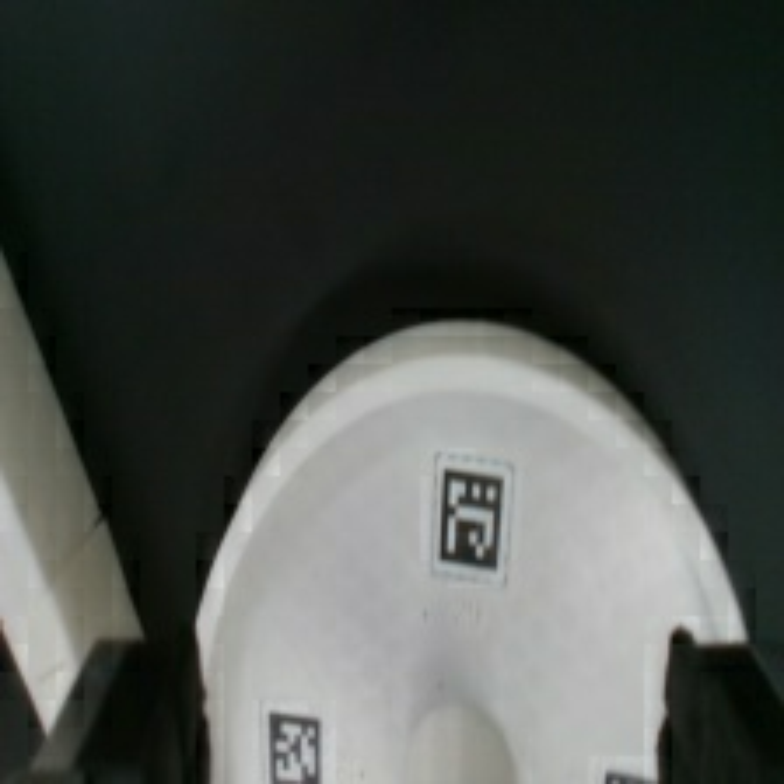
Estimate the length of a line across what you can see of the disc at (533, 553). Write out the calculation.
True size ≈ 15.4 cm
Opposite edges: (218, 553), (715, 553)
Apparent size = 715 − 218 = 497 px
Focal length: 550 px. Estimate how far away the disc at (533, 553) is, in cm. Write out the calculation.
Depth = focal length × true size ÷ apparent size = 550 × 15.4 ÷ 497 = 17.0 cm
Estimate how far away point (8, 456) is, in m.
0.178
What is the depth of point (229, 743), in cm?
21.3
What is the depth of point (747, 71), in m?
0.154
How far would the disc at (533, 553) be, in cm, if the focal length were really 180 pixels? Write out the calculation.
Depth = focal length × true size ÷ apparent size = 180 × 15.4 ÷ 497 = 5.6 cm
